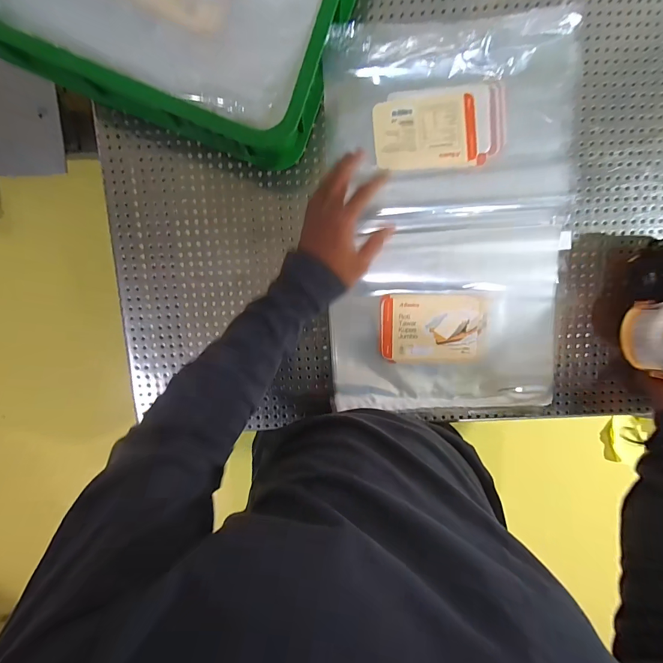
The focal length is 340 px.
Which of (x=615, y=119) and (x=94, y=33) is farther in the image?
(x=615, y=119)

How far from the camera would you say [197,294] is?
48.4 cm

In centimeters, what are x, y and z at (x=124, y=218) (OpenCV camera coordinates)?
(-28.2, -15.4, 46.7)

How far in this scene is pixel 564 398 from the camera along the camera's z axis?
49.0 cm

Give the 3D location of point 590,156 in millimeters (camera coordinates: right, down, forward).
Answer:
(343, -231, 447)

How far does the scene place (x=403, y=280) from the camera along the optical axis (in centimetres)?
45.6

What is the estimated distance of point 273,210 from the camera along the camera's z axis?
467 millimetres

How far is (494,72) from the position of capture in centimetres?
42.5

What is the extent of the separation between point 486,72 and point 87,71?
46.6 centimetres

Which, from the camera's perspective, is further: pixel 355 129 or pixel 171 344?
pixel 171 344

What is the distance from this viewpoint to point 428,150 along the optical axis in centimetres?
43.6

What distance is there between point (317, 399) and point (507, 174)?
0.398 m

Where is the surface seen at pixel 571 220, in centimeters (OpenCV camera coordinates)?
(32.3, -14.9, 45.4)

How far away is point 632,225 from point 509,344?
23.2cm

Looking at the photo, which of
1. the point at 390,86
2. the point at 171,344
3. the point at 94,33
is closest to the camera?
the point at 94,33

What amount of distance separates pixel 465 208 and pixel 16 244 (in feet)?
5.706

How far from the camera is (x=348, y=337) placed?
1.553 feet

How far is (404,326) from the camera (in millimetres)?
469

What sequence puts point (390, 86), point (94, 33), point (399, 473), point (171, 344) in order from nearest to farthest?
point (399, 473), point (94, 33), point (390, 86), point (171, 344)

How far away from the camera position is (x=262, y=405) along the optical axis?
1.644 feet

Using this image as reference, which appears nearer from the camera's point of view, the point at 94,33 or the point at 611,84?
the point at 94,33

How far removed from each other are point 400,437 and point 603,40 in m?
0.556

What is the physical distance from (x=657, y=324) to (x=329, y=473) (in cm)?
43.2
